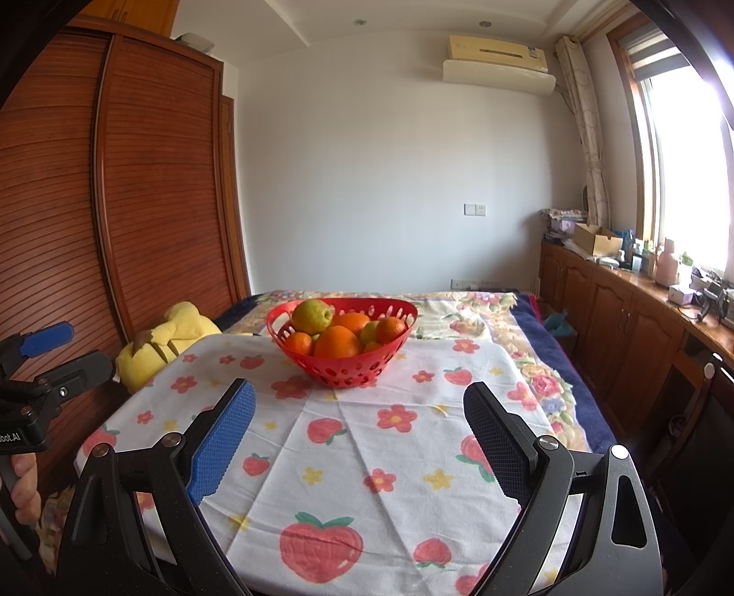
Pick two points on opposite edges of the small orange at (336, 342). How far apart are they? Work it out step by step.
Actual span ≈ 6.4 cm
Edge pixels: (316, 342), (359, 342)
Apparent span = 359 − 316 = 43 px
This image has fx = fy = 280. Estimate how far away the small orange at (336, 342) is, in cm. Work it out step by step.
Depth = focal length × actual span ÷ apparent span = 280 × 6.4 ÷ 43 = 41.7 cm
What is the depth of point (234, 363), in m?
0.51
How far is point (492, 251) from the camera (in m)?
2.03
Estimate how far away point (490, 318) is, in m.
1.22
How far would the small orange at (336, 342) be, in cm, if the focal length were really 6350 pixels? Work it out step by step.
Depth = focal length × actual span ÷ apparent span = 6350 × 6.4 ÷ 43 = 945.1 cm
